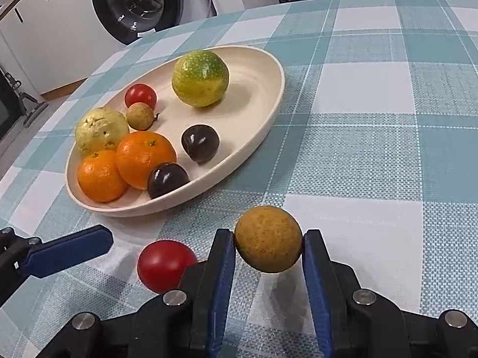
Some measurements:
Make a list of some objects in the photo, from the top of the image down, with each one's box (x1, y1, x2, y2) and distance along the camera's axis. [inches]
1. beige oval plate: [66, 46, 285, 217], 9.2 in
2. green yellow citrus fruit: [172, 50, 229, 107], 8.8 in
3. red cherry tomato: [124, 84, 157, 109], 10.4 in
4. pale yellow round fruit: [75, 107, 130, 155], 8.2 in
5. dark purple grape: [181, 124, 220, 164], 7.6 in
6. dark purple grape: [147, 163, 190, 199], 6.7 in
7. pale yellow round fruit: [234, 206, 302, 273], 4.4 in
8. red cherry tomato: [137, 240, 197, 294], 5.2 in

